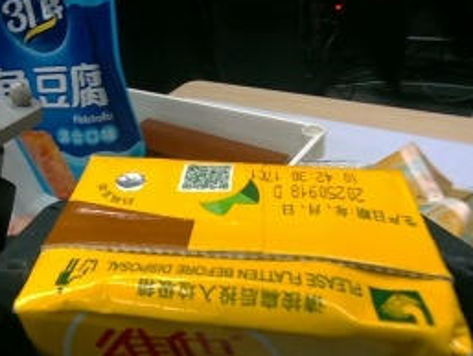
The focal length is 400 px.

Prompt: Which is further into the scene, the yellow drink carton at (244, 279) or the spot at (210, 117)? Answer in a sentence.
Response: Of the yellow drink carton at (244, 279) and the spot at (210, 117), the more remote from the camera is the spot at (210, 117).

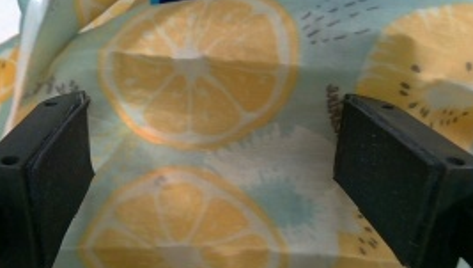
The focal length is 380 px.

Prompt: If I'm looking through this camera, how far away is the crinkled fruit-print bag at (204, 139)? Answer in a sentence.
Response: Looking through the camera, the crinkled fruit-print bag at (204, 139) is about 10.0 cm away.

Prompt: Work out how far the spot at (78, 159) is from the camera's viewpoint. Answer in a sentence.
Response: The spot at (78, 159) lies at roughly 8.5 cm from the camera.

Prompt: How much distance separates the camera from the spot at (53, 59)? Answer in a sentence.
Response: The camera is separated from the spot at (53, 59) by 9.4 cm.

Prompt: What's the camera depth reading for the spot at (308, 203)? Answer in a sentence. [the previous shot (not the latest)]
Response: The spot at (308, 203) lies at roughly 7.9 cm from the camera.

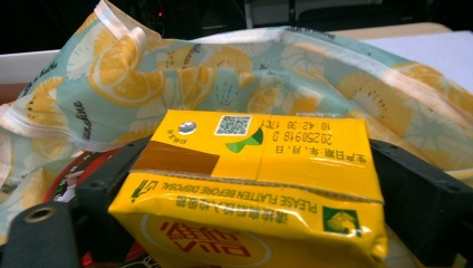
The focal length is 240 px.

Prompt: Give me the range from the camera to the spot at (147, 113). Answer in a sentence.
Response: In camera coordinates, the spot at (147, 113) has a depth of 10.7 cm.

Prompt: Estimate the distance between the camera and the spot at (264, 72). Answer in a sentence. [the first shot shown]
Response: Looking through the camera, the spot at (264, 72) is about 167.4 cm away.

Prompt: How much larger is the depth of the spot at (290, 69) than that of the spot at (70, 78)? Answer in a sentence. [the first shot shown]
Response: Subtracting the depth of the spot at (70, 78) from that of the spot at (290, 69) gives 136.1 cm.

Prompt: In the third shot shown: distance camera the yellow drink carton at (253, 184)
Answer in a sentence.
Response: The yellow drink carton at (253, 184) has a depth from the camera of 5.0 cm.

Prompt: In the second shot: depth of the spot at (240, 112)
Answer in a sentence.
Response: The spot at (240, 112) is at a depth of 10.7 cm.

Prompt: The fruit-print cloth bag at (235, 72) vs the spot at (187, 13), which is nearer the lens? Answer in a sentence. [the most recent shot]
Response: Checking the fruit-print cloth bag at (235, 72) against the spot at (187, 13), the one with less depth is the fruit-print cloth bag at (235, 72).

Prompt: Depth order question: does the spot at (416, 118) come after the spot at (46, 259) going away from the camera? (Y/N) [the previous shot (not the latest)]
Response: Y.

